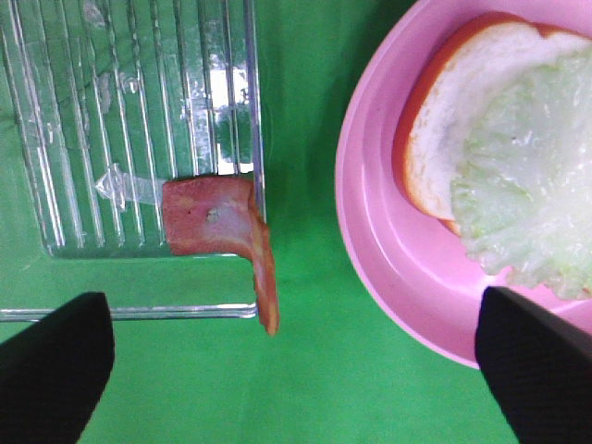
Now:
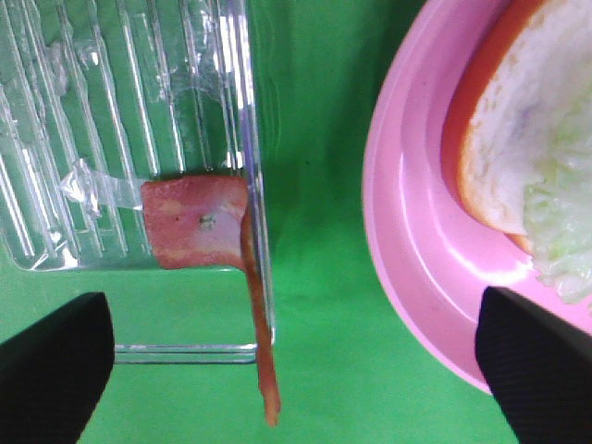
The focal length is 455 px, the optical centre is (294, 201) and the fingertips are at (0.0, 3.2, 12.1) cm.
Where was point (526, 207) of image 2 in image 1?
[453, 198]
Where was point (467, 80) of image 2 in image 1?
[408, 106]
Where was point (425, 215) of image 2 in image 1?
[381, 209]
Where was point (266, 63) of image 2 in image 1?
[264, 92]
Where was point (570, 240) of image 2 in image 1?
[485, 223]
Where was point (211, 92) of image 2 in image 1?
[221, 113]
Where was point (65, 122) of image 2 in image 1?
[104, 134]
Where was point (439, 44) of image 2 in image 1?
[387, 81]
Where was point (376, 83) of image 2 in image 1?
[344, 109]
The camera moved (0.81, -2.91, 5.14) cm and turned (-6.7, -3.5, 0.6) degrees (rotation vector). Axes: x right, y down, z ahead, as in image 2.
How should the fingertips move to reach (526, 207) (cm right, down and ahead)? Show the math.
Match in image 1: (453, 198)
Lens distortion: small
Corrected for the turn = (453, 198) rotated by (6.7, 3.5, -0.6) degrees = (486, 142)
Shift in y = 142 - 207 = -65 px
Pixels from centre = 142 - 201 = -59 px
Depth = (focal length * move down - pixels from centre * move ahead) / shift = (455 * (-2.91) - (-59) * 5.14) / (-65) = (-1324.05 - (-303.26)) / (-65) = -1020.79 / (-65) = 15.7 cm
Right of the camera = (x - centre x) * depth / focal length = (526 - 294) * 15.7 / 455 = 8.0 cm
Down from the camera = (y - centre y) * depth / focal length = (207 - 201) * 15.7 / 455 = 0.2 cm
From the fingertips = (right, down, depth) - fingertips = (8.0, 0.2, 15.7) - (0.0, 3.2, 12.1) = (8.0, -3.0, 3.6) cm
Is that point where the fingertips would close? no
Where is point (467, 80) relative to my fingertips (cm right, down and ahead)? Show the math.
Match in image 1: (408, 106)
Lens distortion: small
Corrected for the turn = (408, 106) rotated by (6.7, 3.5, -0.6) degrees = (441, 45)
Shift in y = 45 - 80 = -35 px
Pixels from centre = 45 - 201 = -156 px
Depth = (focal length * move down - pixels from centre * move ahead) / shift = (455 * (-2.91) - (-156) * 5.14) / (-35) = (-1324.05 - (-801.84)) / (-35) = -522.21 / (-35) = 14.9 cm
Right of the camera = (x - centre x) * depth / focal length = (467 - 294) * 14.9 / 455 = 5.7 cm
Down from the camera = (y - centre y) * depth / focal length = (80 - 201) * 14.9 / 455 = -4.0 cm
From the fingertips = (right, down, depth) - fingertips = (5.7, -4.0, 14.9) - (0.0, 3.2, 12.1) = (5.7, -7.2, 2.8) cm
Is that point where the fingertips would close? no
